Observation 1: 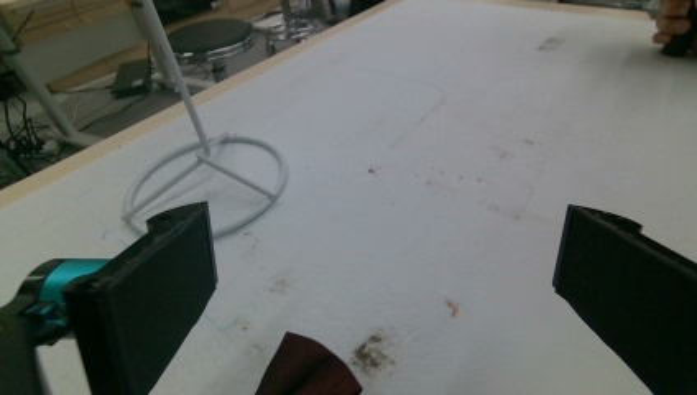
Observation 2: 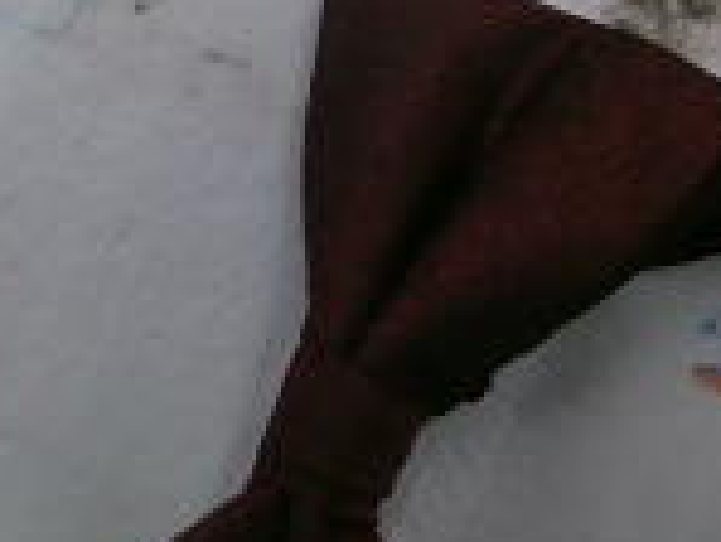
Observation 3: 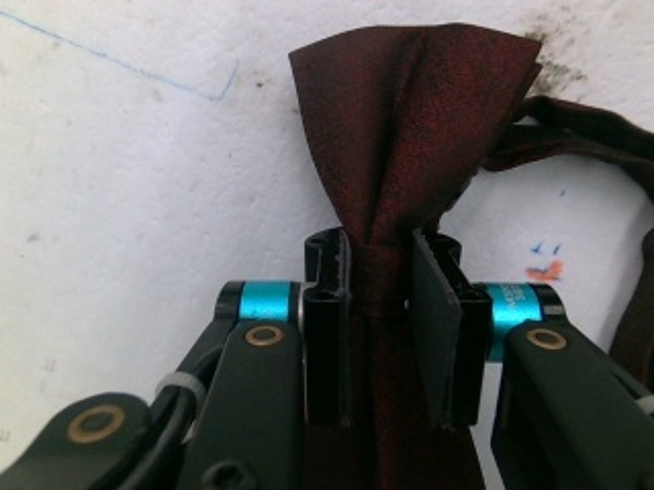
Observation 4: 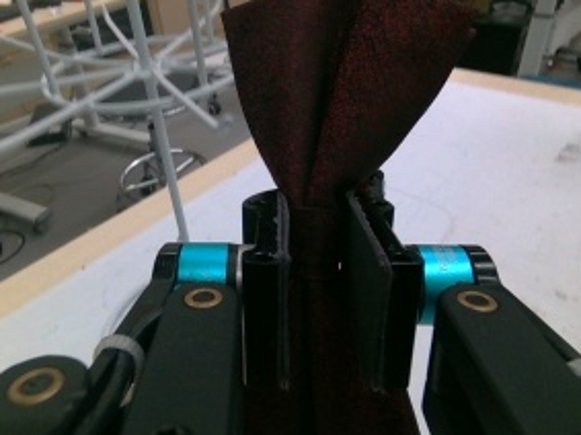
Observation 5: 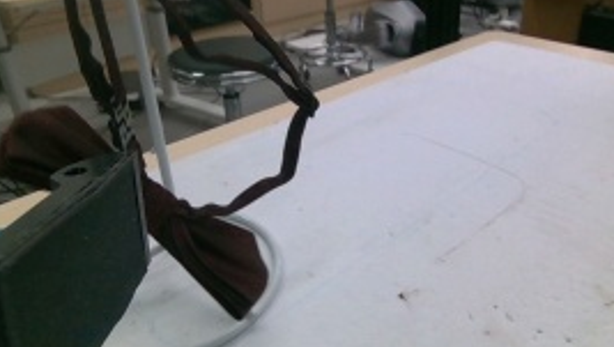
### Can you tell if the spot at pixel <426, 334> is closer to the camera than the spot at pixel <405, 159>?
yep

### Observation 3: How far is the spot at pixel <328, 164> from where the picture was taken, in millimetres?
95 mm from the camera.

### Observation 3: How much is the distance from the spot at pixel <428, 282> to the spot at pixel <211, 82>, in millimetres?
Straight line: 91 mm.

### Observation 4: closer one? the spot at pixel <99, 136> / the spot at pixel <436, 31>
It looks like the spot at pixel <436, 31> is nearer.

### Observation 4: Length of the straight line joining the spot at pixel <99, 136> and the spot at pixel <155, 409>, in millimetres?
Somewhere around 2294 mm.

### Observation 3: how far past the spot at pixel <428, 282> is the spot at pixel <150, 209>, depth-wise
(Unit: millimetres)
51 mm behind.

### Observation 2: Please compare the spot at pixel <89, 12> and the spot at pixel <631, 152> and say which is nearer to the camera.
It looks like the spot at pixel <631, 152> is nearer.

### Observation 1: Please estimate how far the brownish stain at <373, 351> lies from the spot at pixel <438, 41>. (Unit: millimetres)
I'd say 453 mm.

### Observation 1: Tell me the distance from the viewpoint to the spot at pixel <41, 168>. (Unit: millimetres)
The camera is 1473 mm from the spot at pixel <41, 168>.

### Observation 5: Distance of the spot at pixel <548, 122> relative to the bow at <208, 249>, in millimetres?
Approximately 367 mm.

